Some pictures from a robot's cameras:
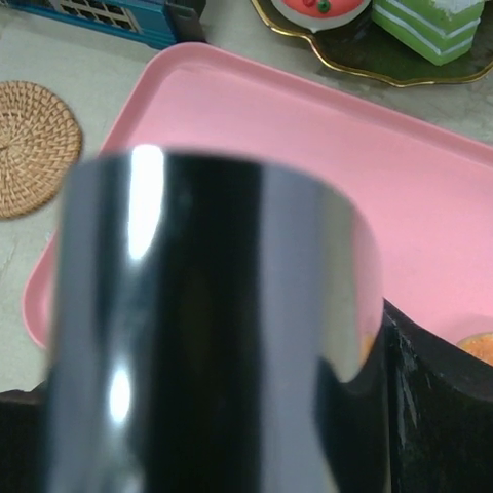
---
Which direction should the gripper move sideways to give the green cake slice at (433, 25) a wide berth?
left

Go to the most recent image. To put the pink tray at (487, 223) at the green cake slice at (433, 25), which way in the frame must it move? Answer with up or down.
up

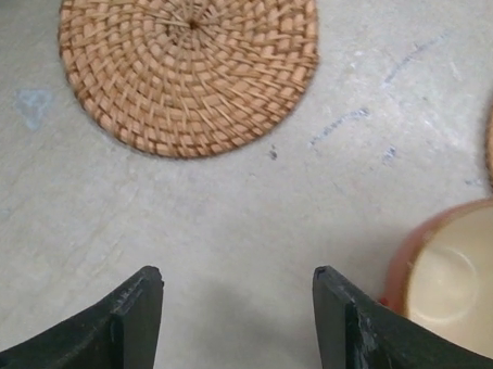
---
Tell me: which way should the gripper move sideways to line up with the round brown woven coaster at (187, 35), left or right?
left

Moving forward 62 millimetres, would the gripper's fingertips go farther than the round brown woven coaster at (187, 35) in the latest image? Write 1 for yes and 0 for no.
0

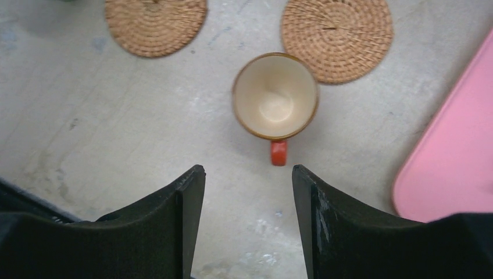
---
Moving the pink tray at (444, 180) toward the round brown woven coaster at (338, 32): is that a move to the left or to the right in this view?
left

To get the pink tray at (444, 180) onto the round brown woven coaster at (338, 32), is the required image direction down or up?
up

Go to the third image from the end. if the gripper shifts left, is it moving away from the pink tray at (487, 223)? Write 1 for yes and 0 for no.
1

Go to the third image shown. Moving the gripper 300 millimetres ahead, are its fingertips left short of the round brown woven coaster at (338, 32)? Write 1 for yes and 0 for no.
0

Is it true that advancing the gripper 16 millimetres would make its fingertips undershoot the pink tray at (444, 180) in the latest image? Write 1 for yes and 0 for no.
1

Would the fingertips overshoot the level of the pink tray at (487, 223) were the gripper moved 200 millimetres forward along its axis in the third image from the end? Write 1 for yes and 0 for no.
1

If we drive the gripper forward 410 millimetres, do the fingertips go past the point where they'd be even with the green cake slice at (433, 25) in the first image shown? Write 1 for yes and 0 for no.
1

